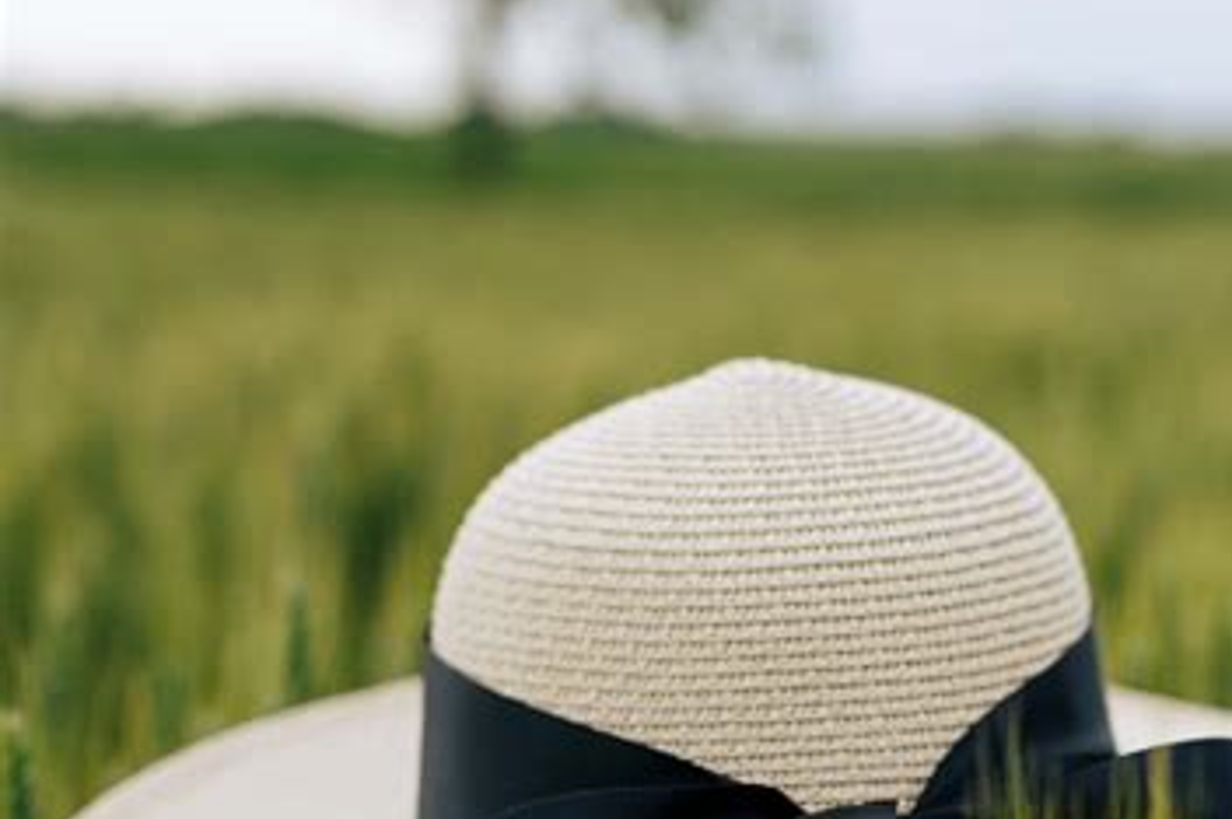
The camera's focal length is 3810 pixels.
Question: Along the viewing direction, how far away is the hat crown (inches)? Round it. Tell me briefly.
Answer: Roughly 44in from the viewpoint.

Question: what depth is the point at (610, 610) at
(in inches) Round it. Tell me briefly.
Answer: Looks like 44in.

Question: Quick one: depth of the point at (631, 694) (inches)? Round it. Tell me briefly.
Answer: That's 44in.

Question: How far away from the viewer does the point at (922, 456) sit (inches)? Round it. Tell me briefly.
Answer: Roughly 45in.

